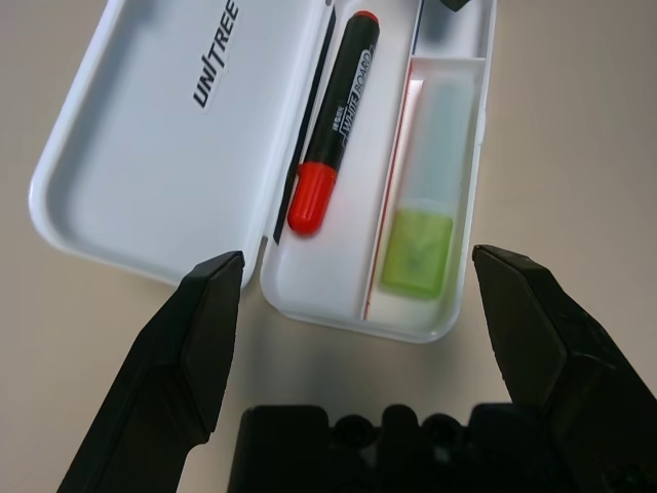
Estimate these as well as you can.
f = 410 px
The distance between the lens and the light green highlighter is 17.9 centimetres.
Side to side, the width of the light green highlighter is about 2.7 centimetres.
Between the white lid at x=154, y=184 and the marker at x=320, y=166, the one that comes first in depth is the white lid.
